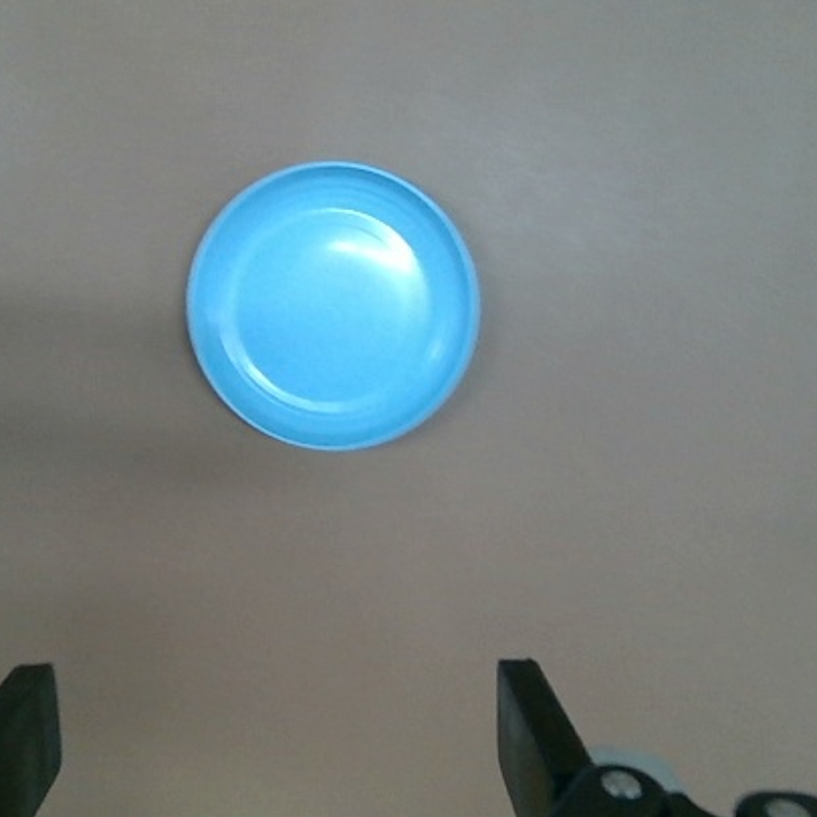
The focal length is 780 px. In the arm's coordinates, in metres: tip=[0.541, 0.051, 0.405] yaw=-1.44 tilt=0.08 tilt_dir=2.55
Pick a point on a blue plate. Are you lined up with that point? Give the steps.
Blue plate: pixel (333, 303)
Going straight down, the gripper lands at: (338, 376)
Offset right in the picture ≈ -0.003 m
Offset up in the picture ≈ 0.052 m
Picture right, in the arm's axes = (cos(yaw), sin(yaw)) = (cos(-1.44), sin(-1.44)) = (0.130, -0.991)
Picture up, in the arm's axes = (-sin(yaw), cos(yaw)) = (0.991, 0.130)
Move = offset right × picture right + offset up × picture up = -0.003 × (0.130, -0.991) + 0.052 × (0.991, 0.130) = (0.051, 0.010) m
Target = tip + move = (0.541, 0.051) + (0.051, 0.010) = (0.592, 0.061) m
Distance to move = √(0.051² + 0.010²) = 0.052 m
Lined up (within 0.02 m)? 0.052 ≥ 0.02, so no
